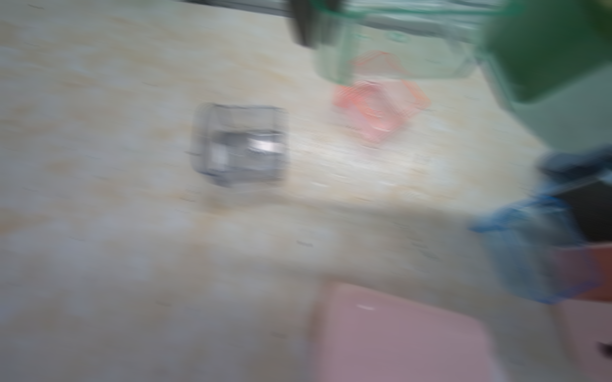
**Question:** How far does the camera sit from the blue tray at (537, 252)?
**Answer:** 7.1 inches

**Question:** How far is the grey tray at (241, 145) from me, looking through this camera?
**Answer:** 8.1 inches

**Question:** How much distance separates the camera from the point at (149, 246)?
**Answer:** 7.1 inches

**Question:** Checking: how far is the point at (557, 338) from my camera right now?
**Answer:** 6.5 inches

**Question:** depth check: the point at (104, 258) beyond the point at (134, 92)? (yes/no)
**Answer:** no

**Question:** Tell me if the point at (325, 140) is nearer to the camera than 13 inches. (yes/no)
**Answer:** yes

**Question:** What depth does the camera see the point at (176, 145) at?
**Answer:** 8.1 inches

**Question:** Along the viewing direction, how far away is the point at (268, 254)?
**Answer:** 7.1 inches

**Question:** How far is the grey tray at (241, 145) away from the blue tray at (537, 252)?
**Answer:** 9.8 inches

